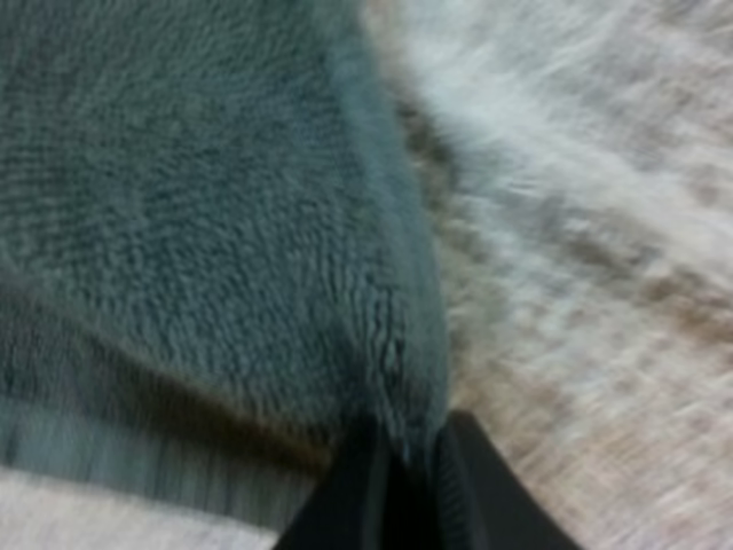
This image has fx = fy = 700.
**What's the length of the vector from the towel at (207, 229) to pixel (21, 138)? Roughly is fine. Reply in plain English.**
distance from the towel at (207, 229) to pixel (21, 138) is roughly 4 cm

**Roughly how far is pixel (56, 76) from pixel (692, 319) in the actual scene? Roughly is fine. Reply in plain English.**
A straight line from pixel (56, 76) to pixel (692, 319) would be 13 cm long.

**Identify whichever of pixel (567, 196) and pixel (121, 508) lies farther from the camera. Reply in plain English.**
Out of pixel (567, 196) and pixel (121, 508), the one further from the camera is pixel (121, 508).

**the camera and the towel at (207, 229) less than 6 cm apart? Return a boolean.**
false

**what depth is pixel (699, 65) at
Roughly is fine. Reply in plain English.**
Pixel (699, 65) sits 12 cm from the camera.

**Depth of pixel (21, 138) from the viewer? Roughly is fine. Reply in plain English.**
Pixel (21, 138) appears at a camera distance of 13 cm.

**What's the z-distance of pixel (692, 319) from the camera? Roughly is fine. Reply in plain English.**
In camera coordinates, pixel (692, 319) has a depth of 13 cm.

